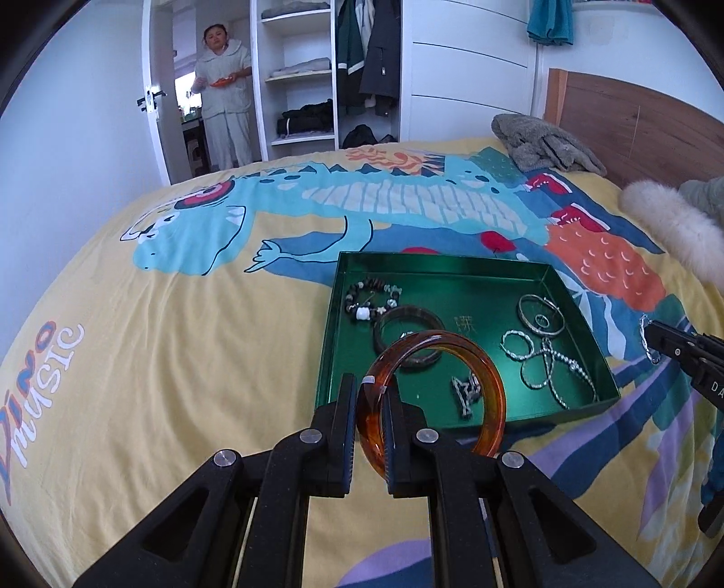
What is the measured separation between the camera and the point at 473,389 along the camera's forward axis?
234mm

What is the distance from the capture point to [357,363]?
266mm

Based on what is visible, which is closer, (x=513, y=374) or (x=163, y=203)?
(x=513, y=374)

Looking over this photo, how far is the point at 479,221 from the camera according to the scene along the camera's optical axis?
445 millimetres

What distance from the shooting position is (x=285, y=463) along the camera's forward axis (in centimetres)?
6.1

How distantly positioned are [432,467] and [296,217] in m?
0.49

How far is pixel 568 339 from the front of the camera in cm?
28.0

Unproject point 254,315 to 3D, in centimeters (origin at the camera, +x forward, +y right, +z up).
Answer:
(30.9, -13.4, -0.8)

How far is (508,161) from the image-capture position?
2.287 ft

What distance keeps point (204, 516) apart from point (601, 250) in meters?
0.58

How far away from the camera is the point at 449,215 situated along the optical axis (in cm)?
45.4

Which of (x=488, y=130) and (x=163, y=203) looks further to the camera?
(x=488, y=130)

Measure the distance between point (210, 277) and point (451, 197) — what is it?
0.48m

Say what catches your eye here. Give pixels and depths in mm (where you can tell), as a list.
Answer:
- bead bracelet (368, 301)
- person (223, 99): 1430 mm
- amber bangle (490, 399)
- dark bangle (408, 331)

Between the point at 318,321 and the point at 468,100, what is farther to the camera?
the point at 468,100

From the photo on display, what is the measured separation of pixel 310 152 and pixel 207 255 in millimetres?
1279

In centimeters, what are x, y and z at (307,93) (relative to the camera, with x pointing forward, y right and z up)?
(137.0, -39.2, 138.5)

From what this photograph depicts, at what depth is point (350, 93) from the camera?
1.10 meters
